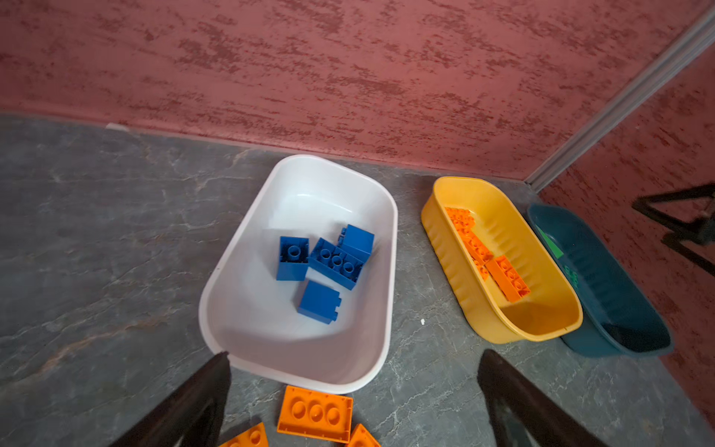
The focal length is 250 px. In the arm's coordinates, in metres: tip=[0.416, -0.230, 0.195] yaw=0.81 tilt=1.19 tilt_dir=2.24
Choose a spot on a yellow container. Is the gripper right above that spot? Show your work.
Yellow container: pixel (545, 315)
Where the gripper would land: (289, 416)
Offset right in the picture ≈ 0.352 m
Offset up in the picture ≈ 0.116 m
Picture right, in the arm's axes = (cos(yaw), sin(yaw)) = (cos(0.81), sin(0.81)) = (0.689, 0.724)
Picture up, in the arm's axes = (-sin(yaw), cos(yaw)) = (-0.724, 0.689)
Move = offset right × picture right + offset up × picture up = 0.352 × (0.689, 0.724) + 0.116 × (-0.724, 0.689) = (0.159, 0.335) m
New position = tip + move = (0.416, -0.230) + (0.159, 0.335) = (0.575, 0.105) m
Length of the move = √(0.159² + 0.335²) = 0.371 m
Lined up (within 0.02 m)? 0.371 ≥ 0.02, so no
